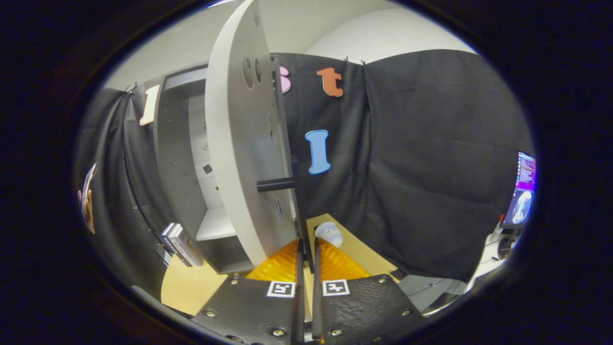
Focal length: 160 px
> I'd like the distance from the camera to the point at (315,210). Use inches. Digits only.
43.7
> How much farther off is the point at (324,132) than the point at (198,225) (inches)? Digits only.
20.7
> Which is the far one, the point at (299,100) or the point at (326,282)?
point at (299,100)
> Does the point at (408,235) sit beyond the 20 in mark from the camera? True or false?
true
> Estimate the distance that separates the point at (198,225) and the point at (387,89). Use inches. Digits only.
48.6
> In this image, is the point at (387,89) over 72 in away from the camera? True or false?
false
